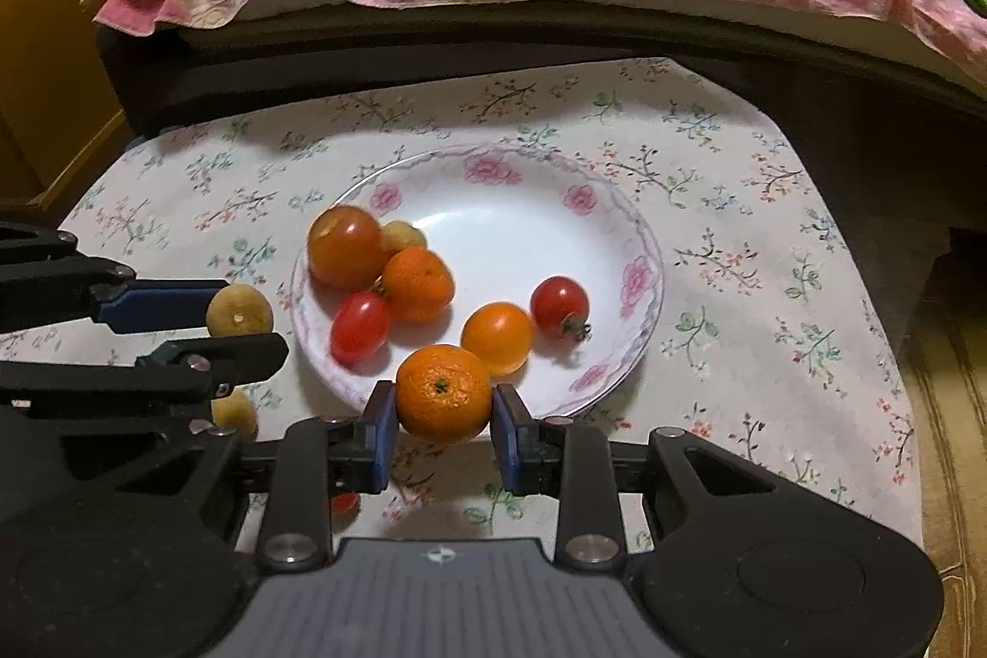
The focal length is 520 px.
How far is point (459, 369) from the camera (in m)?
0.140
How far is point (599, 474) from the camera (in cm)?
7.7
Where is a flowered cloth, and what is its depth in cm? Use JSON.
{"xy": [770, 356], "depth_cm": 22.5}
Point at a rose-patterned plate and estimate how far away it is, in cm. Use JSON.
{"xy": [510, 218], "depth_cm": 29.8}
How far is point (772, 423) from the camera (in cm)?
20.4
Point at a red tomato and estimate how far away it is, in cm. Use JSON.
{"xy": [559, 303], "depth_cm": 23.2}
